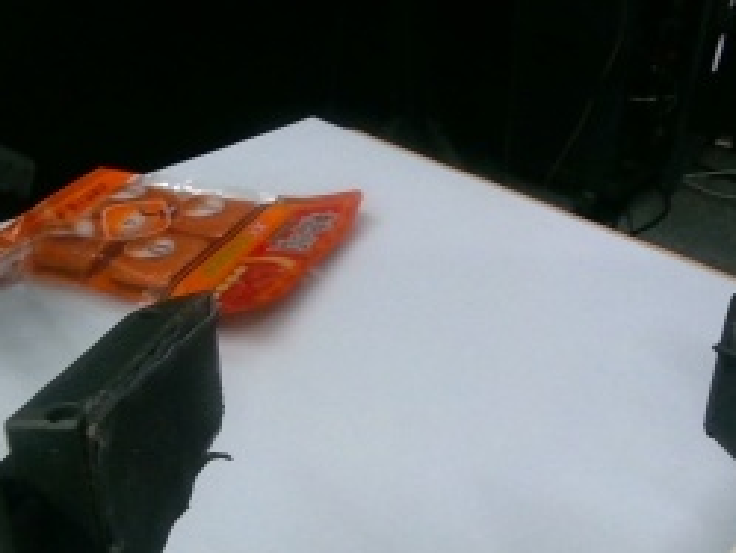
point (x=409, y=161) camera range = 0.645 metres
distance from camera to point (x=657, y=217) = 1.774 metres
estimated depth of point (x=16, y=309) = 0.472 metres
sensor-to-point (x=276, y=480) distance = 0.326 metres
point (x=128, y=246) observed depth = 0.497 metres
